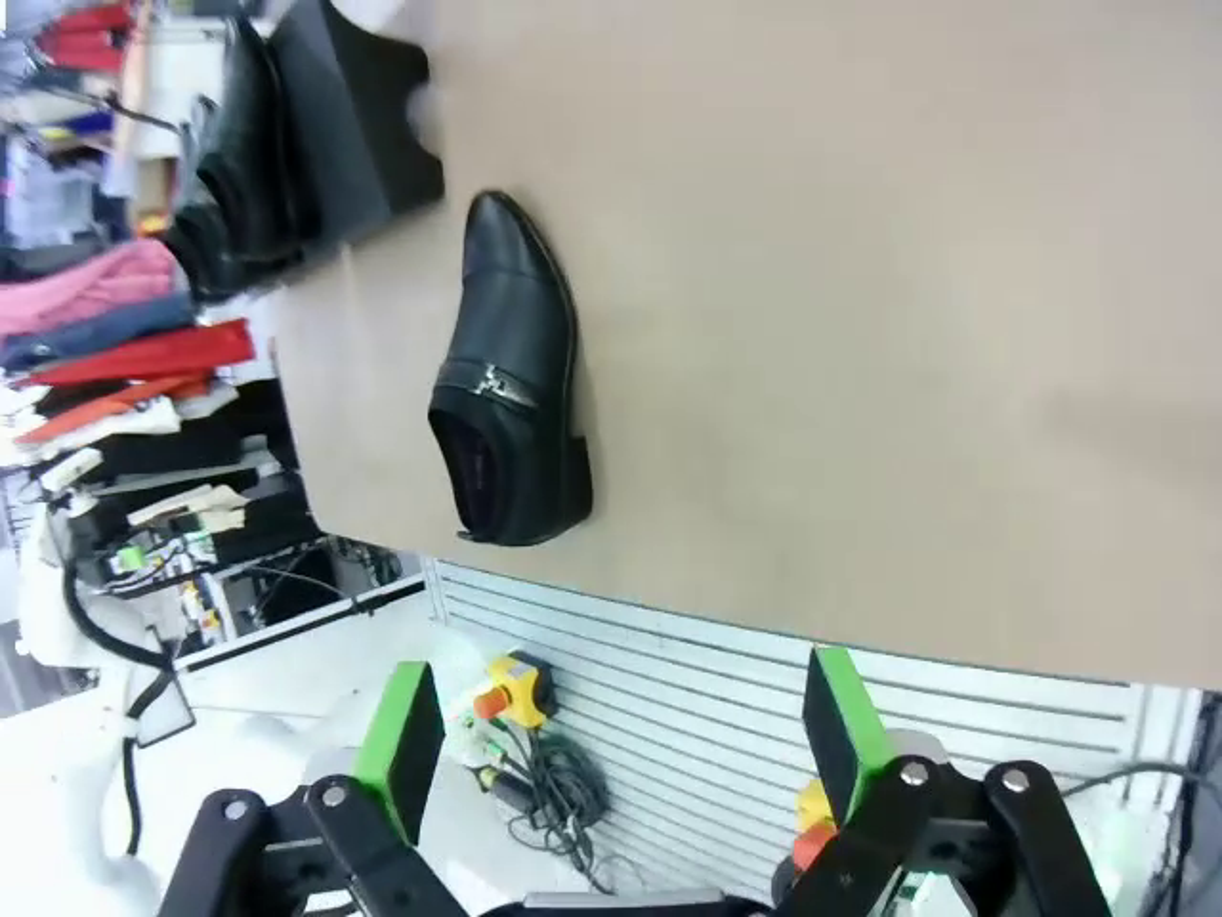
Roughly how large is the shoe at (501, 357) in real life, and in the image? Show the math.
Physical span ≈ 27.0 cm
Endpoints: (487, 191), (518, 545)
Apparent span = √((518 - 487)² + (545 - 191)²) = 355 px
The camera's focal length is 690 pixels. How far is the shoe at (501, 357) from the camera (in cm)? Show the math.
Depth = focal length · physical span / apparent span = 690 · 27.0 / 355 = 52.5 cm
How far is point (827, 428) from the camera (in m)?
0.387
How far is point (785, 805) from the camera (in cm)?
66.3
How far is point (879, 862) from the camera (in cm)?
7.7
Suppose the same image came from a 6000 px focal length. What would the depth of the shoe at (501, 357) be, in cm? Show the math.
Depth = focal length · physical span / apparent span = 6000 · 27.0 / 355 = 456.3 cm
